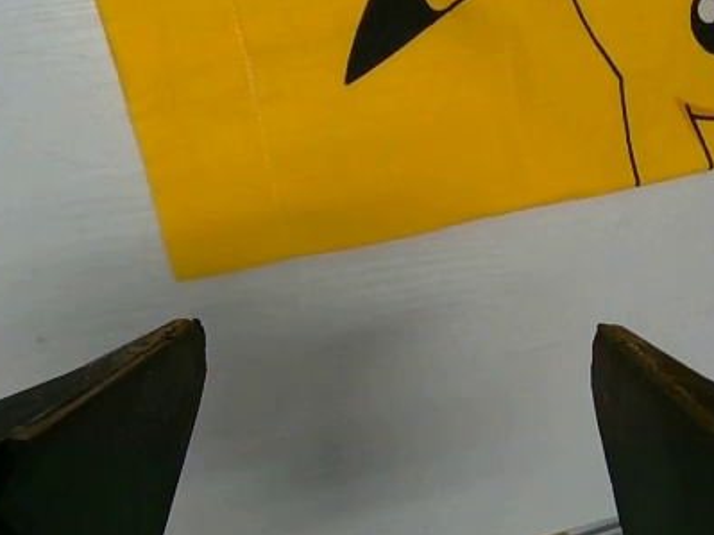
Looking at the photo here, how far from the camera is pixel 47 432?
0.304 ft

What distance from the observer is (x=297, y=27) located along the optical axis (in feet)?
0.792

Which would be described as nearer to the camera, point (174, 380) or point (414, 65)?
point (174, 380)

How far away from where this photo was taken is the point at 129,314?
261 millimetres

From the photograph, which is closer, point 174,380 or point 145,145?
point 174,380

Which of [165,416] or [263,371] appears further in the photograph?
[263,371]

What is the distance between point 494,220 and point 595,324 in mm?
66

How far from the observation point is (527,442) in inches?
11.80

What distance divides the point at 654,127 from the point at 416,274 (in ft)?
0.364

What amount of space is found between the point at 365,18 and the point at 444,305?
11.1 cm

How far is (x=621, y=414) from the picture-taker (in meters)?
0.123

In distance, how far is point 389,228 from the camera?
0.868ft

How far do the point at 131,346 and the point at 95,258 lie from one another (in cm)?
13.5

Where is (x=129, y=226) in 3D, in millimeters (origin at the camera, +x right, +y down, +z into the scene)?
(-79, -14, 253)

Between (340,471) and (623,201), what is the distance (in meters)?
0.159

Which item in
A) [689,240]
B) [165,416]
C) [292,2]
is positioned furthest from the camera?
[689,240]

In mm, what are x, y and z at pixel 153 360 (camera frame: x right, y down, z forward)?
(-35, 16, 126)

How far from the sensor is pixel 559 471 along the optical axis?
306 mm

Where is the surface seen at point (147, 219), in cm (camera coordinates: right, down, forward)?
(-7.3, -1.7, 25.3)

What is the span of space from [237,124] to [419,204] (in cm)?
7.2

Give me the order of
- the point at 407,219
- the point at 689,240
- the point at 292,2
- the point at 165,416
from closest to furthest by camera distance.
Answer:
the point at 165,416 < the point at 292,2 < the point at 407,219 < the point at 689,240

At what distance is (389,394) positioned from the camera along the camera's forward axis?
284 mm

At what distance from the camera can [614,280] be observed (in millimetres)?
285
